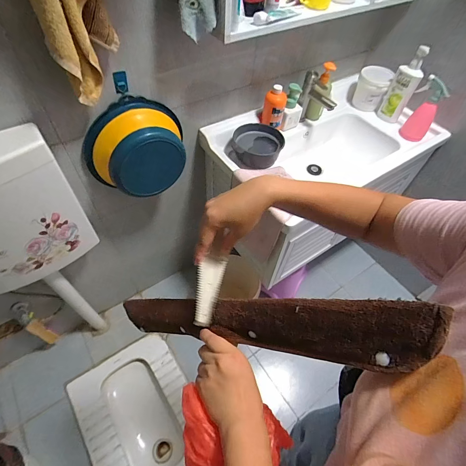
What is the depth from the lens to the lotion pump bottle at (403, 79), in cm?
103.7
